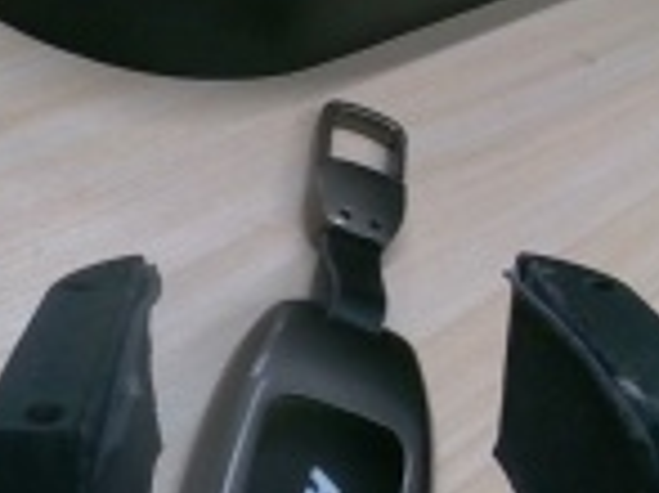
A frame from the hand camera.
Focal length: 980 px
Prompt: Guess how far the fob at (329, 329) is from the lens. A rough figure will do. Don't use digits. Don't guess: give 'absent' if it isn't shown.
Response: Seventeen centimetres

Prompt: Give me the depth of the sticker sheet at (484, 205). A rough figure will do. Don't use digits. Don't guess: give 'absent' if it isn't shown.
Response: absent

